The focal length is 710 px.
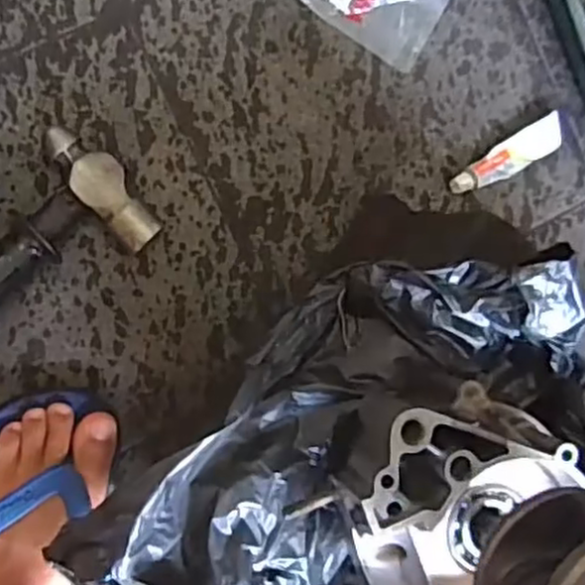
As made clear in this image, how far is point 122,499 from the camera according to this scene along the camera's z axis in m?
0.387

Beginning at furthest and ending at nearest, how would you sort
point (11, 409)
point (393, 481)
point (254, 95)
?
point (254, 95) → point (11, 409) → point (393, 481)

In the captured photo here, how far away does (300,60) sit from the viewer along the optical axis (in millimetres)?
550

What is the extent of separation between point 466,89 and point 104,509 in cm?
42.9

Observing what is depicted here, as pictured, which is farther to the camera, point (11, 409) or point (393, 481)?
point (11, 409)

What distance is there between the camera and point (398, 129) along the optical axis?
0.578 metres

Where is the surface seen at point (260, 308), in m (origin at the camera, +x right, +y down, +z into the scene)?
(-0.028, 0.012, 0.554)

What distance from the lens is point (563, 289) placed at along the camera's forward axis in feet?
1.398

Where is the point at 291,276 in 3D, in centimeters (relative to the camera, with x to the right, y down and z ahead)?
(-0.4, -1.3, 56.0)

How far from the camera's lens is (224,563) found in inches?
15.94

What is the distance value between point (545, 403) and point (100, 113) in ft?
1.227

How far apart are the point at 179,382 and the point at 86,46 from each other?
0.860 feet

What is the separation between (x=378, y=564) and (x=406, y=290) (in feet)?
0.524

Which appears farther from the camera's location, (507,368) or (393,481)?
(507,368)

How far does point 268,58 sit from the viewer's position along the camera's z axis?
0.543m

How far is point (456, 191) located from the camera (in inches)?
23.09

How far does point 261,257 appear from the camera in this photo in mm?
553

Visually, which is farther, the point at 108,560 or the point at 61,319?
the point at 61,319

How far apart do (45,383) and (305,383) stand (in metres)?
0.200

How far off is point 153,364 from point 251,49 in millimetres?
253

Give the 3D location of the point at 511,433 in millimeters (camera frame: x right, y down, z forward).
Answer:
(117, 77, 406)

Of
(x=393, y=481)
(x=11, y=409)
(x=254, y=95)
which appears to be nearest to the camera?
(x=393, y=481)

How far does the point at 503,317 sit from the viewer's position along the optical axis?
0.441m
